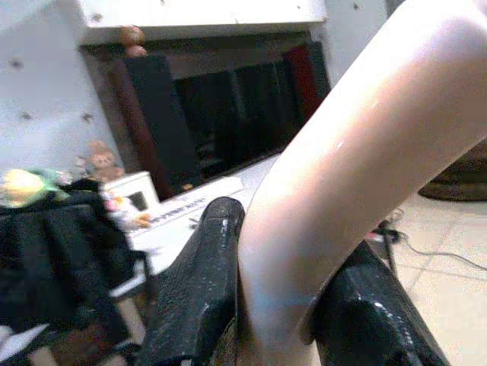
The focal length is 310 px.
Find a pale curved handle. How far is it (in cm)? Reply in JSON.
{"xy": [342, 175], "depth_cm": 5.7}
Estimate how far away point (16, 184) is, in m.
0.567
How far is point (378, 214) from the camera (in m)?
0.060
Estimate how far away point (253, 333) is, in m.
0.067
